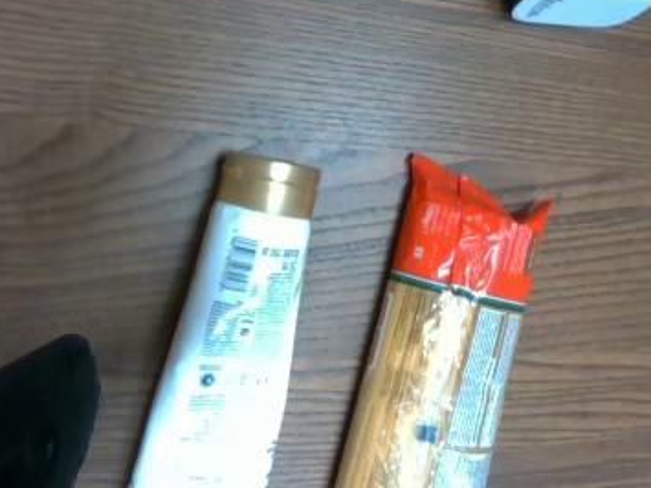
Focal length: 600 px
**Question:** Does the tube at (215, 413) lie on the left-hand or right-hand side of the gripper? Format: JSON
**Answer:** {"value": "left"}

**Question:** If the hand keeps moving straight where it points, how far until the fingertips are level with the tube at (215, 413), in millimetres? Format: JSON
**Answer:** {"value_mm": 131}

